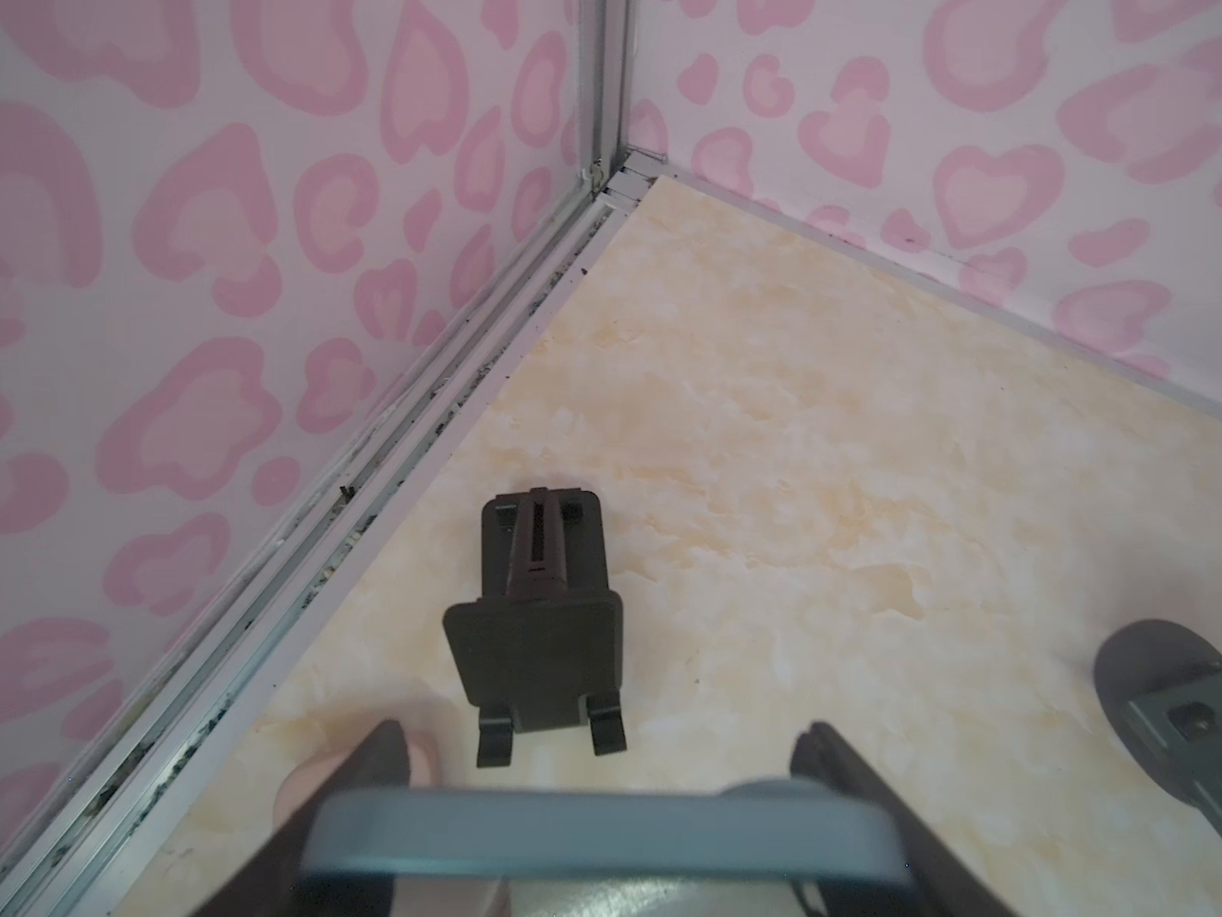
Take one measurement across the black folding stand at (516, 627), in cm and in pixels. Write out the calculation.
True size: about 6.8 cm
Opposite edges: (445, 635), (623, 615)
Apparent size = sqrt((623 - 445)^2 + (635 - 615)^2) = 179 px
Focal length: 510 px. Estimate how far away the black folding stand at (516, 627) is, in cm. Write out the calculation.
Distance from the camera = focal length * true size / apparent size = 510 * 6.8 / 179 = 19.4 cm
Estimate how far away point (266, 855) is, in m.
0.065
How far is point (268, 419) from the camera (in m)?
0.303
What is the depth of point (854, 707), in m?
0.269
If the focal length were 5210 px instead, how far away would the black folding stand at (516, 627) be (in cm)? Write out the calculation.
Distance from the camera = focal length * true size / apparent size = 5210 * 6.8 / 179 = 197.9 cm
